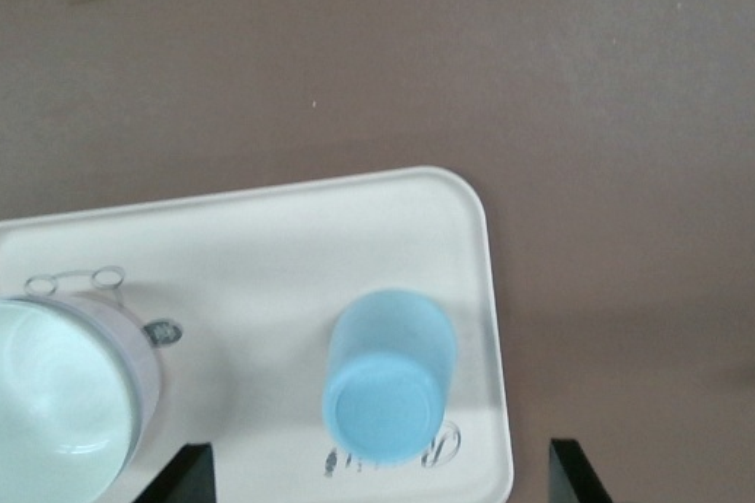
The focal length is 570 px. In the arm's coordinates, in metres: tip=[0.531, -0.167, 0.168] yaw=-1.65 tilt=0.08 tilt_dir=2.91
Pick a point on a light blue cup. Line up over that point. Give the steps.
Light blue cup: pixel (394, 344)
Where the gripper would land: (403, 317)
Error right in the picture ≈ -0.004 m
Error up in the picture ≈ -0.005 m
Picture right, in the arm's axes = (cos(yaw), sin(yaw)) = (cos(-1.65), sin(-1.65)) = (-0.079, -0.997)
Picture up, in the arm's axes = (-sin(yaw), cos(yaw)) = (0.997, -0.079)
Move = error right · picture right + error up · picture up = -0.004 · (-0.079, -0.997) + (-0.005) · (0.997, -0.079) = (-0.005, 0.004) m
New position = tip + move = (0.531, -0.167) + (-0.005, 0.004) = (0.526, -0.163) m
Length of the move = √((-0.005)² + 0.004²) = 0.006 m
Lined up before moving (within 0.02 m)? 0.006 < 0.02, so yes
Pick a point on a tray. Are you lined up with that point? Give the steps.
Tray: pixel (255, 271)
Where the gripper would land: (403, 317)
Error right in the picture ≈ -0.088 m
Error up in the picture ≈ 0.015 m
Picture right, in the arm's axes = (cos(yaw), sin(yaw)) = (cos(-1.65), sin(-1.65)) = (-0.079, -0.997)
Picture up, in the arm's axes = (-sin(yaw), cos(yaw)) = (0.997, -0.079)
Move = error right · picture right + error up · picture up = -0.088 · (-0.079, -0.997) + 0.015 · (0.997, -0.079) = (0.022, 0.087) m
New position = tip + move = (0.531, -0.167) + (0.022, 0.087) = (0.553, -0.080) m
Length of the move = √(0.022² + 0.087²) = 0.090 m
Lined up (within 0.02 m)? 0.090 ≥ 0.02, so no
